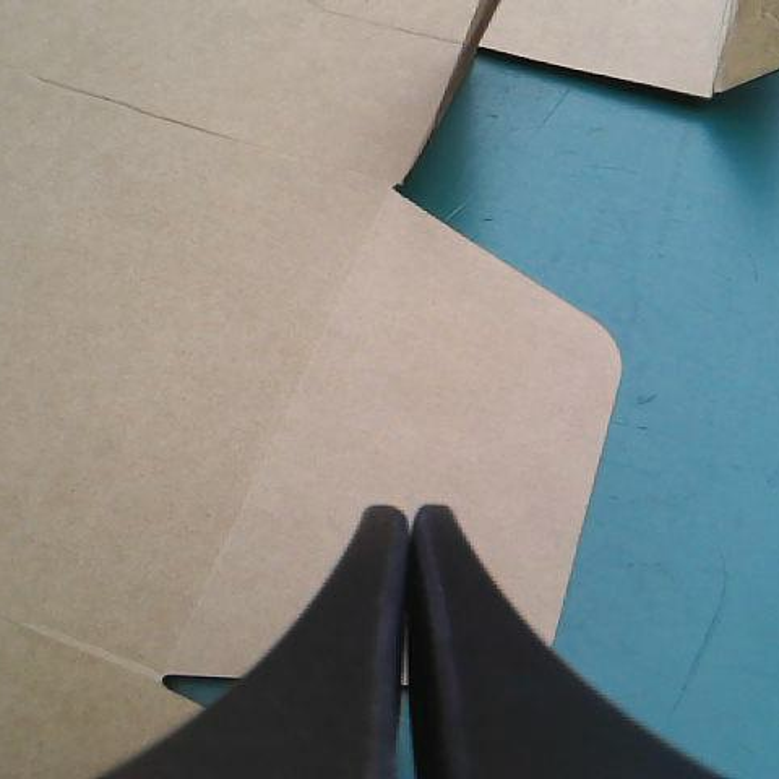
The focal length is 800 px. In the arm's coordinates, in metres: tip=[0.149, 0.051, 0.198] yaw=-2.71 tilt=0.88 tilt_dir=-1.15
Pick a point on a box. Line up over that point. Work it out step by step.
Box: at (125, 325)
Where the gripper would land: (390, 677)
Gap right in the image ≈ -0.094 m
Gap up in the image ≈ 0.111 m
Image right, in the arm's axes = (cos(yaw), sin(yaw)) = (cos(-2.71), sin(-2.71)) = (-0.908, -0.418)
Image up, in the arm's axes = (-sin(yaw), cos(yaw)) = (0.418, -0.908)
Move = gap right × image right + gap up × image up = -0.094 × (-0.908, -0.418) + 0.111 × (0.418, -0.908) = (0.132, -0.061) m
Target = tip + move = (0.149, 0.051) + (0.132, -0.061) = (0.281, -0.010) m
Length of the move = √(0.132² + (-0.061)²) = 0.145 m
Lined up to begin with (within 0.02 m)? 0.145 ≥ 0.02, so no
